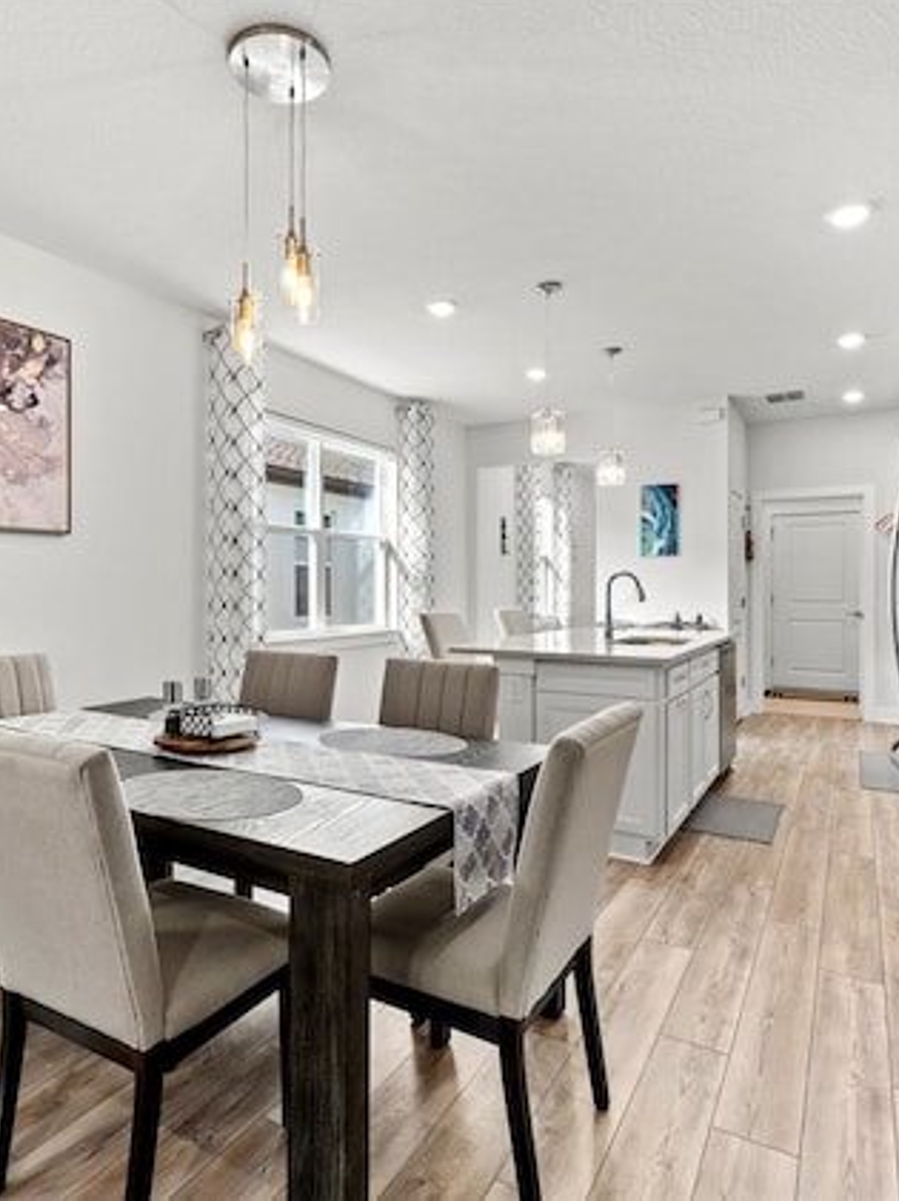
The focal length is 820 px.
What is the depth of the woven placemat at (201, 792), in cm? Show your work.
Endpoints: (124, 793), (302, 794)
Actual size ≈ 38.6 cm
Apparent size = √((302 - 124)² + (794 - 793)²) = 178 px
Depth = focal length · actual size / apparent size = 820 · 38.6 / 178 = 177.8 cm
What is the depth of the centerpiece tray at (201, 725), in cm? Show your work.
Endpoints: (155, 737), (260, 732)
Actual size ≈ 28.5 cm
Apparent size = √((260 - 155)² + (737 - 732)²) = 105 px
Depth = focal length · actual size / apparent size = 820 · 28.5 / 105 = 222.6 cm
